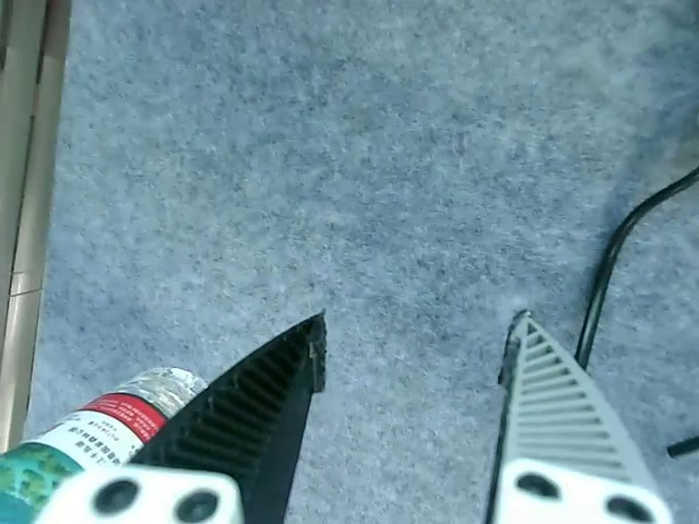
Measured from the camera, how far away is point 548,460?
0.083 meters

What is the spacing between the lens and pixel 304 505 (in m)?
0.274

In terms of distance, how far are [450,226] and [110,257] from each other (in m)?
0.209

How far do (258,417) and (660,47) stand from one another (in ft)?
0.655

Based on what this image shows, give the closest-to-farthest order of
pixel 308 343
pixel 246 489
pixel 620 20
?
1. pixel 246 489
2. pixel 308 343
3. pixel 620 20

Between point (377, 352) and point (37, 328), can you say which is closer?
point (377, 352)

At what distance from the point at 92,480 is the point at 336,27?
22.0 cm

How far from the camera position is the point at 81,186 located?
12.12 inches

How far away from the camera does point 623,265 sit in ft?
0.662

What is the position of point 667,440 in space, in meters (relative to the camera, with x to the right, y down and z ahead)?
(0.131, 0.071, 0.202)

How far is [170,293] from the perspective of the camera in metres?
0.291

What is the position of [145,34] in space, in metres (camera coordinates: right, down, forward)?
(-0.112, -0.129, 0.277)

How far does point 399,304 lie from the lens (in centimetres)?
23.9

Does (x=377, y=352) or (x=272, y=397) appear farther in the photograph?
(x=377, y=352)

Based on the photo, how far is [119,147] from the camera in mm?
291

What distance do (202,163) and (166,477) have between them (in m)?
0.219

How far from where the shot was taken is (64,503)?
7.3cm

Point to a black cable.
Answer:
(612, 263)

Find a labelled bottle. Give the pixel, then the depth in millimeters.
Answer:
(104, 427), 236 millimeters
